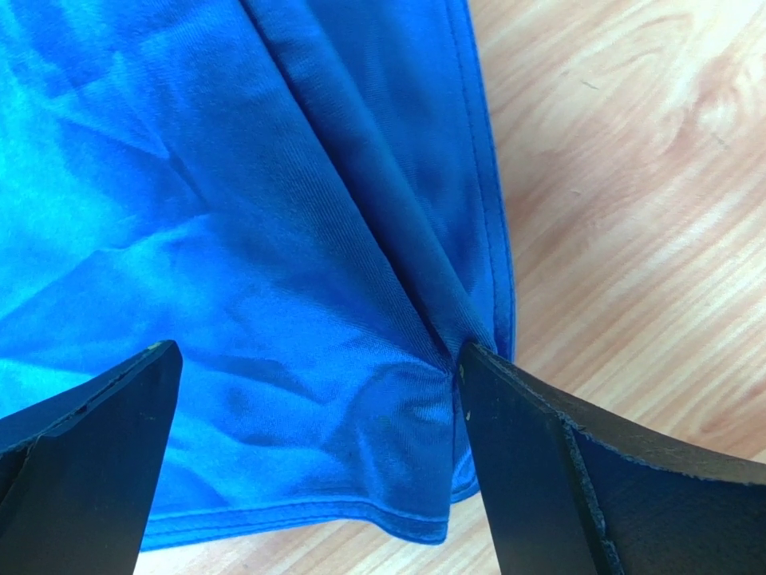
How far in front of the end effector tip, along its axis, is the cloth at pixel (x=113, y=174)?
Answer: roughly 61 millimeters
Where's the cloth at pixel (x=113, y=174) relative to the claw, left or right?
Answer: left
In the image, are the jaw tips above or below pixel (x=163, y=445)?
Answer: above
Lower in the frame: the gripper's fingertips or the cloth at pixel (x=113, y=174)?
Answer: the gripper's fingertips
